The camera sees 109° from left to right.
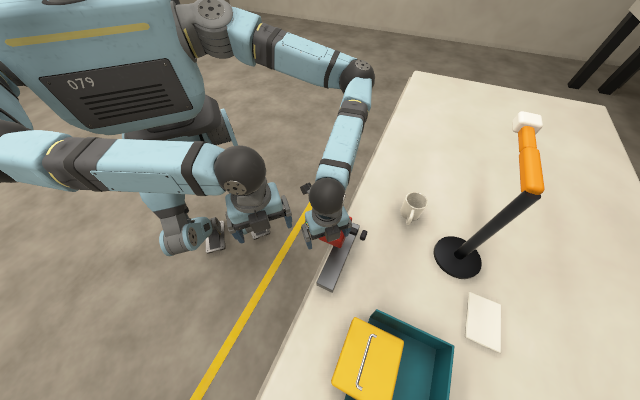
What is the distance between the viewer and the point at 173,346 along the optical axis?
122.5 cm

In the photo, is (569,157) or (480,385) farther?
(569,157)

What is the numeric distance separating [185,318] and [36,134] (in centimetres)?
127.2

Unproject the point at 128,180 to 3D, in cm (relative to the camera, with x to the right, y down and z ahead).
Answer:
(-28.3, -2.9, 33.9)

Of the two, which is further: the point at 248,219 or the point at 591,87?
the point at 591,87

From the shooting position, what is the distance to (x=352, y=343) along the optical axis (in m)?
0.51

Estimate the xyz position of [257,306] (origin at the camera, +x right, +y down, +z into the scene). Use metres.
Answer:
(-0.364, 0.620, 1.337)

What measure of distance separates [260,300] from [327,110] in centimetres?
198.4

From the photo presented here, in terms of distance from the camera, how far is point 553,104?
3.790ft

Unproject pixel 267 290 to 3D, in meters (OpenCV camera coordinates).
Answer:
(-0.318, 0.548, 1.390)

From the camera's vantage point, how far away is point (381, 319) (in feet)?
1.83

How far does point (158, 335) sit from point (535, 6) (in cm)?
515.8

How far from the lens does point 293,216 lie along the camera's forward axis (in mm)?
1699

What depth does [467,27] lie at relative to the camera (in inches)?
132.60

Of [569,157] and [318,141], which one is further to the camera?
[318,141]

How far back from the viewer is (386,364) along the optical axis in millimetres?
484

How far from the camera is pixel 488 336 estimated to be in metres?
0.56

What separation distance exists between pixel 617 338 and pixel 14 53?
1.54 metres

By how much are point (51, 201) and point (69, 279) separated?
811mm

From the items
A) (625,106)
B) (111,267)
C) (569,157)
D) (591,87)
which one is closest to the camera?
(569,157)

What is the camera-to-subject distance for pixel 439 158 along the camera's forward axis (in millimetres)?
937

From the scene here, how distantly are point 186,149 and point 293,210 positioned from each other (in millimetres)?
1399

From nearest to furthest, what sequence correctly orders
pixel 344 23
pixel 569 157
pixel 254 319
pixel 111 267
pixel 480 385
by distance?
pixel 480 385, pixel 569 157, pixel 254 319, pixel 111 267, pixel 344 23
